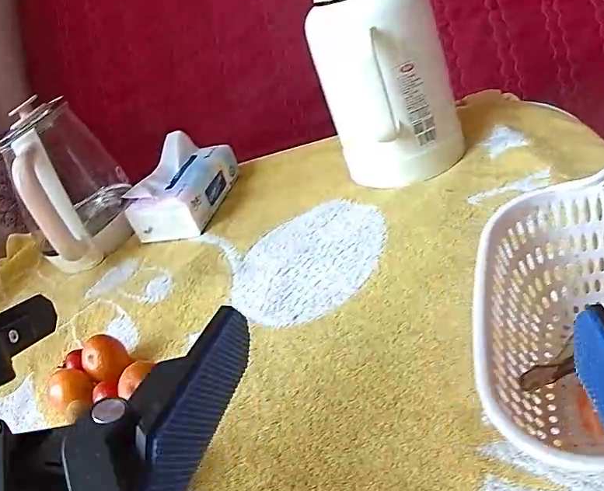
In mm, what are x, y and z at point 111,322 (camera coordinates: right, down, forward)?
(-180, 74, 420)

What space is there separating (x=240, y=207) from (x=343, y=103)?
0.575 feet

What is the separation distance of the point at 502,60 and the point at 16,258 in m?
0.854

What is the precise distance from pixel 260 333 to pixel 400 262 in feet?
0.379

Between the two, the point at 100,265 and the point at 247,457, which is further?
the point at 100,265

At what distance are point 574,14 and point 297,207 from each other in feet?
2.091

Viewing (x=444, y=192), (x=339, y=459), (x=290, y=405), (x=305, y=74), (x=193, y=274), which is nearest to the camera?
(x=339, y=459)

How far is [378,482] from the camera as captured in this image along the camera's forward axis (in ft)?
0.701

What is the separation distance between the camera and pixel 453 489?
0.636 feet

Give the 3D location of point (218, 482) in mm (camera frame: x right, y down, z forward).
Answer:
(-53, 135, 247)

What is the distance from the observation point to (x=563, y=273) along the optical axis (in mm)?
235

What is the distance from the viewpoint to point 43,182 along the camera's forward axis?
1.501ft

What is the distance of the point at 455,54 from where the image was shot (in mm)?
768

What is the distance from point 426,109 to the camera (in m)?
0.410

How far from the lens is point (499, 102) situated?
50.3cm

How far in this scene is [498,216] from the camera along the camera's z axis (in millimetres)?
225

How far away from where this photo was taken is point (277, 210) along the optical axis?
0.494 metres

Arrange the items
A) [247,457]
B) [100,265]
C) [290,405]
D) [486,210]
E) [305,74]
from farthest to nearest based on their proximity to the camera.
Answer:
[305,74]
[100,265]
[486,210]
[290,405]
[247,457]

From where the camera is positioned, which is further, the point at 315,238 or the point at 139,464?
the point at 315,238

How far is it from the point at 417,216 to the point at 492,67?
53.1 cm

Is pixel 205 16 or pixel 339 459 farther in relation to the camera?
pixel 205 16

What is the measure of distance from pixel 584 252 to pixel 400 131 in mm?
227

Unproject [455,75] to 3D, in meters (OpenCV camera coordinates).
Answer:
(0.267, -0.302, 0.779)
